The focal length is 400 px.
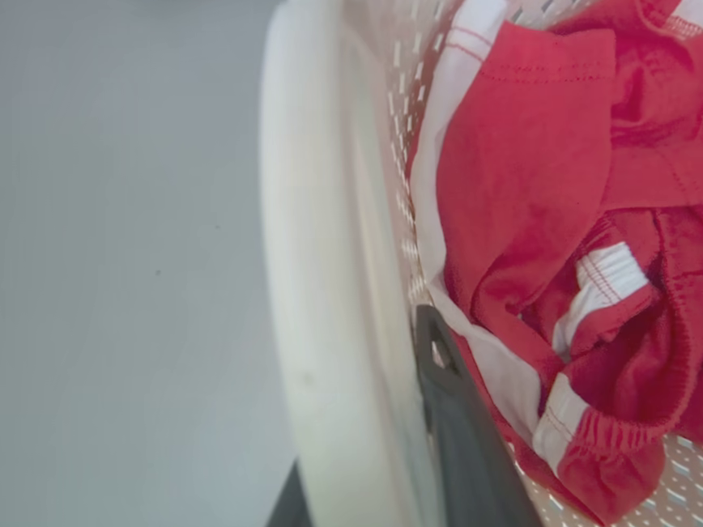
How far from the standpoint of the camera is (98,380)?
0.662 ft

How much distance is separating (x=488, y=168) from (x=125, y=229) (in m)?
0.164

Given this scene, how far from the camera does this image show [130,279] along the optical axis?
198 millimetres

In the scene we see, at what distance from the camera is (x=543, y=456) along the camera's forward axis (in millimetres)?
139

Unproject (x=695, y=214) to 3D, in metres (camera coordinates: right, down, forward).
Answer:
(0.133, -0.020, 0.136)

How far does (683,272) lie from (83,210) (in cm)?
25.8

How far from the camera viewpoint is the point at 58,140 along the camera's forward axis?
20.0cm

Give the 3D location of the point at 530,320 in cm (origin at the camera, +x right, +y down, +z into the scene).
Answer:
(7.4, 2.4, 15.4)

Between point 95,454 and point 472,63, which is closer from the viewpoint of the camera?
point 472,63

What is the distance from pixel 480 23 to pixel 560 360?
0.126m

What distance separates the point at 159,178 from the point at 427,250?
132 mm

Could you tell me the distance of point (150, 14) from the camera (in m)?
0.195

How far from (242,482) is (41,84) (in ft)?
0.685

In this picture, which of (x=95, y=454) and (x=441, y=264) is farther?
(x=95, y=454)

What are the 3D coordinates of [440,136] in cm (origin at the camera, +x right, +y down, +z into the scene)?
(2.9, -4.2, 13.2)

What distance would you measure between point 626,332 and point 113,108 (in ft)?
0.795

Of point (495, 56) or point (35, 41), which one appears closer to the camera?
point (495, 56)

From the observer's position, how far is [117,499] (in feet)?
0.658

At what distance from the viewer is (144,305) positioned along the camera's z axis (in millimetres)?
198

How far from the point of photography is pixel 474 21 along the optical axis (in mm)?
119

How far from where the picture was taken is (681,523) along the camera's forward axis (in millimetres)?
121
